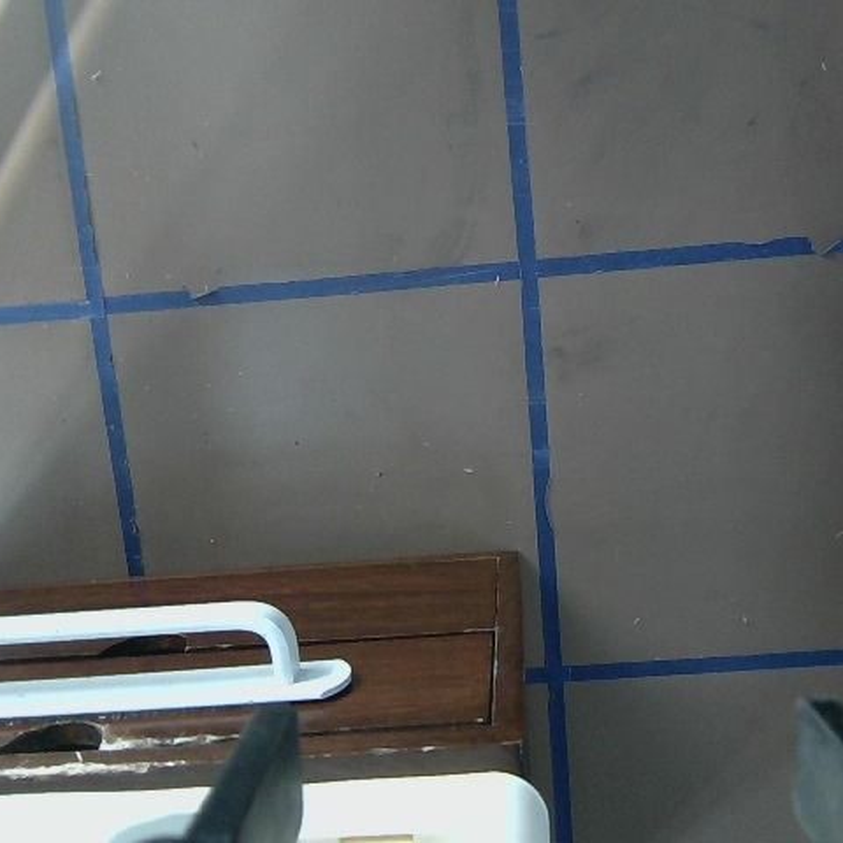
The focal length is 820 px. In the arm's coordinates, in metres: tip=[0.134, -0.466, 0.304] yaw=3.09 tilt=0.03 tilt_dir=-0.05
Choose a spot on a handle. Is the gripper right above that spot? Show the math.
Handle: pixel (241, 615)
Where the gripper would land: (525, 470)
Gap right in the image ~ -0.121 m
Gap up in the image ~ -0.037 m
Image right, in the arm's axes = (cos(yaw), sin(yaw)) = (cos(3.09), sin(3.09)) = (-0.999, 0.052)
Image up, in the arm's axes = (-sin(yaw), cos(yaw)) = (-0.052, -0.999)
Move = gap right * image right + gap up * image up = -0.121 * (-0.999, 0.052) + (-0.037) * (-0.052, -0.999) = (0.123, 0.031) m
New position = tip + move = (0.134, -0.466) + (0.123, 0.031) = (0.257, -0.435) m
Length of the move = sqrt(0.123**2 + 0.031**2) = 0.127 m
Lined up (within 0.02 m)? 0.127 >= 0.02, so no
